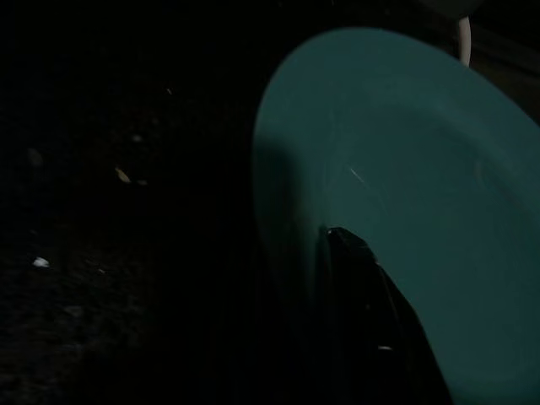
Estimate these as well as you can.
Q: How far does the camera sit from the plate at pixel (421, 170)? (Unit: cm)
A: 15.5 cm
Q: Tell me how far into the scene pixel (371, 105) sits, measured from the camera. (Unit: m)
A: 0.149 m
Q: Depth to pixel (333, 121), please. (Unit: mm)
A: 130 mm
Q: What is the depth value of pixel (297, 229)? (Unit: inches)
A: 3.9 in
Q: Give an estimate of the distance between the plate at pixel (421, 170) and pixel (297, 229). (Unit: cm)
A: 8.6 cm
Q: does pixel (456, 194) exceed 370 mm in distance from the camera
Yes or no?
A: no
